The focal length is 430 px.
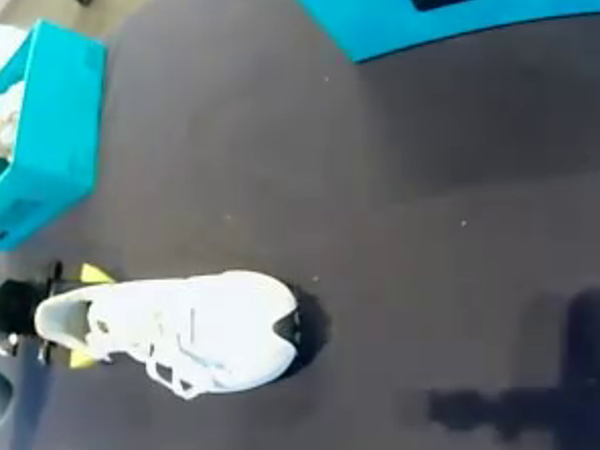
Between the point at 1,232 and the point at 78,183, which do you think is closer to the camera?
the point at 78,183

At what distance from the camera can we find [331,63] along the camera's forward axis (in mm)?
404

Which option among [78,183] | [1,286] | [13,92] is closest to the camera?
[1,286]

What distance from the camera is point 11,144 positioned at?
2.216 feet

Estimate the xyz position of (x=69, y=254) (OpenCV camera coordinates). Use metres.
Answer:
(-0.349, 0.034, 0.585)

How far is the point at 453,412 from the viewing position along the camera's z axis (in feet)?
0.91

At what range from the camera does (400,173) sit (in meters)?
0.35

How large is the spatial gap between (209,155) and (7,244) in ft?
1.73

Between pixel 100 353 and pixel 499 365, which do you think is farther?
pixel 100 353

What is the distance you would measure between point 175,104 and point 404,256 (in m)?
0.35

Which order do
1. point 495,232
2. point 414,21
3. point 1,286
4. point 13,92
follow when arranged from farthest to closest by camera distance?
1. point 13,92
2. point 1,286
3. point 414,21
4. point 495,232

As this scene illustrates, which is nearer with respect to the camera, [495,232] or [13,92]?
[495,232]

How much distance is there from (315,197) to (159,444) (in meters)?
0.32

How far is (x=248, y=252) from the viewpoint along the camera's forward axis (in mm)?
406

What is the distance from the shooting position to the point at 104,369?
0.49 m

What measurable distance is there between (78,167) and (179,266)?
0.26 meters

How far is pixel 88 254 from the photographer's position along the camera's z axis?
554 mm

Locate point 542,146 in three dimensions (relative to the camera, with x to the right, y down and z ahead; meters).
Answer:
(0.187, -0.069, 0.289)

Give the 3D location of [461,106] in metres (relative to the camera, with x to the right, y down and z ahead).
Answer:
(0.135, -0.102, 0.329)

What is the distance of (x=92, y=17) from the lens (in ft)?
8.53

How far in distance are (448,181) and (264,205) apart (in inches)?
6.86

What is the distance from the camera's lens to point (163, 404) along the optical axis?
0.42m

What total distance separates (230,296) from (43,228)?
0.51 meters
